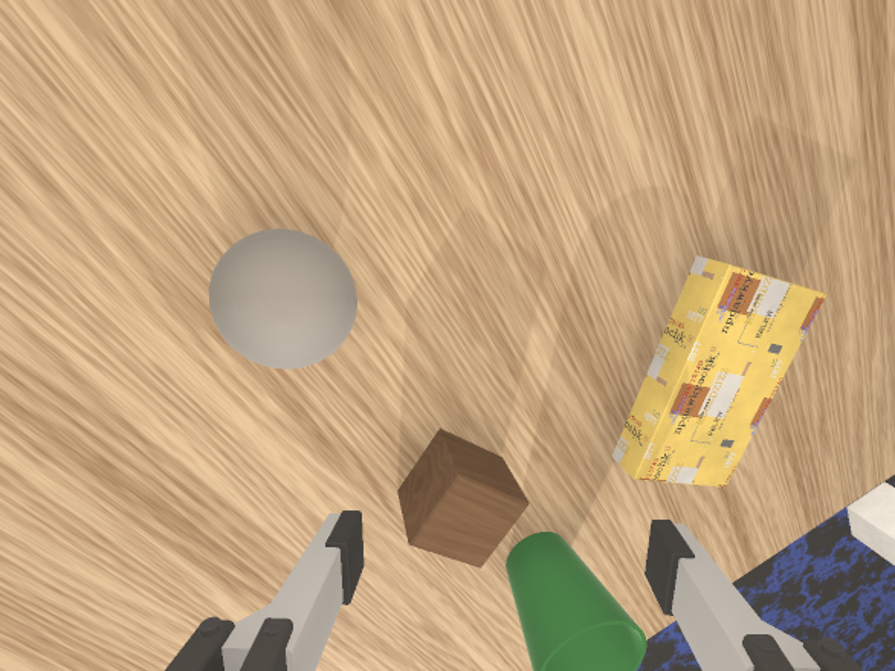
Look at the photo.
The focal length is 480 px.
- How far sideways must you move the gripper to be aligned with the cup?
- 5.0 centimetres right.
- What distance is the ball from the robot's fingertips?
- 14.0 centimetres.
- Figure out the distance from the fingertips to the cube at (460, 500).
- 13.6 centimetres.
- How much should the claw move across and up or down to aim at the box at (714, 373)?
- 16.0 centimetres right / 0.8 centimetres up.
